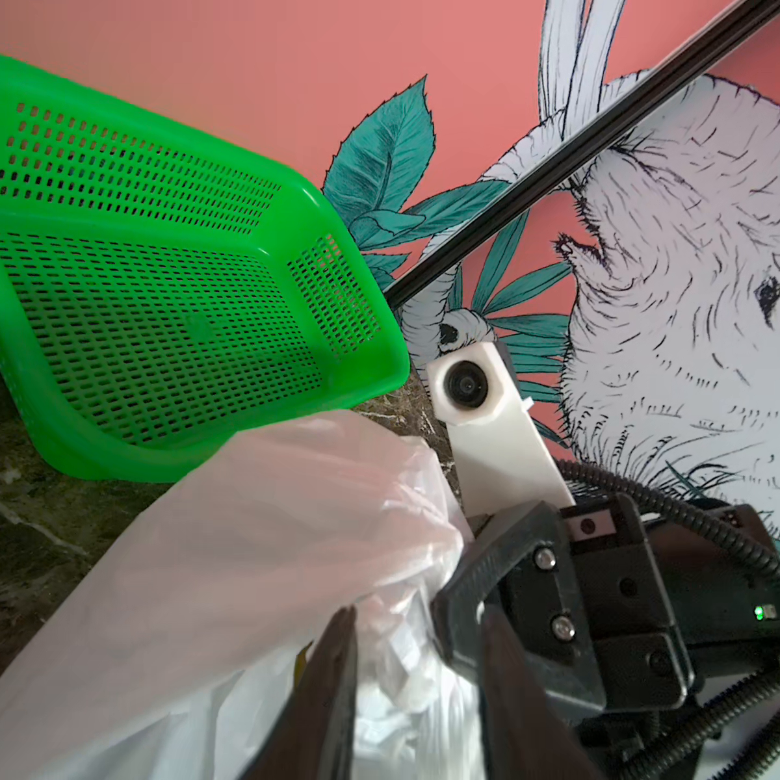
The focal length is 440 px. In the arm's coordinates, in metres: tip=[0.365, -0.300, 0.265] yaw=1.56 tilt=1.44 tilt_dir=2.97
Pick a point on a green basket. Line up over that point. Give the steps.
Green basket: at (184, 315)
Spot straight below the gripper: (385, 636)
Error right in the picture: about -0.053 m
Error up in the picture: about 0.307 m
Picture right, in the arm's axes = (cos(yaw), sin(yaw)) = (cos(1.56), sin(1.56)) = (0.011, 1.000)
Picture up, in the arm's axes = (-sin(yaw), cos(yaw)) = (-1.000, 0.011)
Move = error right * picture right + error up * picture up = -0.053 * (0.011, 1.000) + 0.307 * (-1.000, 0.011) = (-0.308, -0.050) m
Target = tip + move = (0.365, -0.300) + (-0.308, -0.050) = (0.057, -0.350) m
Distance to move = sqrt((-0.308)^2 + (-0.050)^2) = 0.312 m
Lined up before the move (within 0.02 m)? 0.312 >= 0.02, so no
